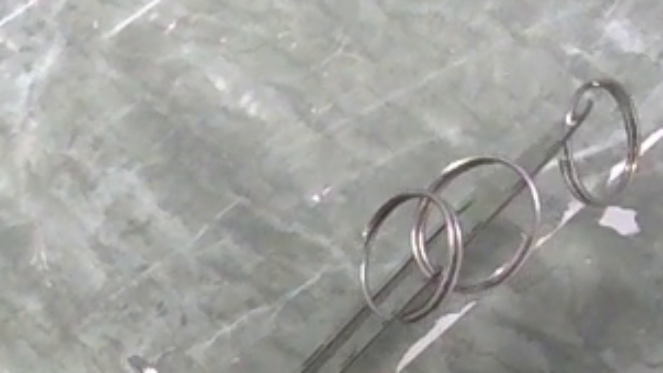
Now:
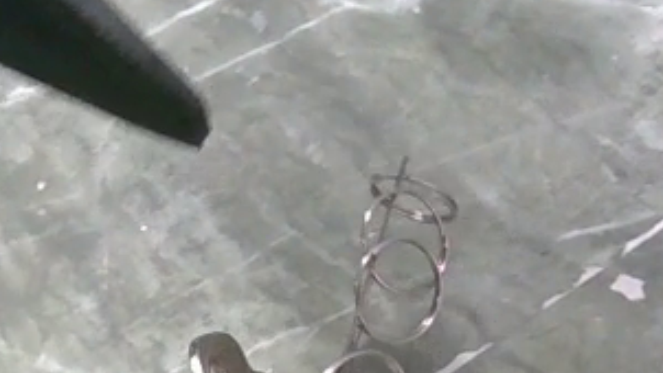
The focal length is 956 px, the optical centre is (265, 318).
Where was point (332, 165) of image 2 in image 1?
[271, 116]
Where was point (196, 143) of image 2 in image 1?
moved
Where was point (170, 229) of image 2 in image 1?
[106, 211]
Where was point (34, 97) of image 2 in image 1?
out of view
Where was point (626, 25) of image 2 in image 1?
out of view
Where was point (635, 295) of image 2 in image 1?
[628, 228]
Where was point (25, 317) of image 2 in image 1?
out of view
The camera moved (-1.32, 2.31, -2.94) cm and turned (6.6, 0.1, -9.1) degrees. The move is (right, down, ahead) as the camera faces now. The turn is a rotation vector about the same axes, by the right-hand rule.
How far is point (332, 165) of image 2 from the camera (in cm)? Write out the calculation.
Match in image 1: (271, 116)
Lens distortion: small
With the camera's turn undone = (271, 116) rotated by (-6.6, -0.1, 9.1) degrees = (292, 232)
Disparity in y = 232 - 165 = 67 px
Pixels from centre = 232 - 318 = -86 px
Depth = (focal length × move down - pixels from centre × move ahead) / disparity = (956 × 2.31 - (-86) × (-2.94)) / 67 = (2208.36 - 252.84) / 67 = 1955.52 / 67 = 29.2 cm
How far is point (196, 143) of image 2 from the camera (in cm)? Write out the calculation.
Match in image 1: it moved, so can't triangulate
Depth by eye ≈ 16.6 cm
